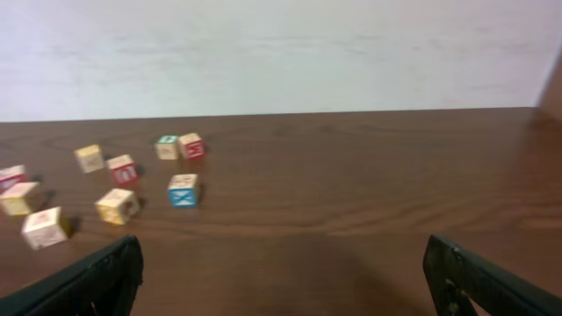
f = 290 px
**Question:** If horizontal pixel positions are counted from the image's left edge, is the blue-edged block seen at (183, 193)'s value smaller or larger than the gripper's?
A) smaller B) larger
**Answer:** A

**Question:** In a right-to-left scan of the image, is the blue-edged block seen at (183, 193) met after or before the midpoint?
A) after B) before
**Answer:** A

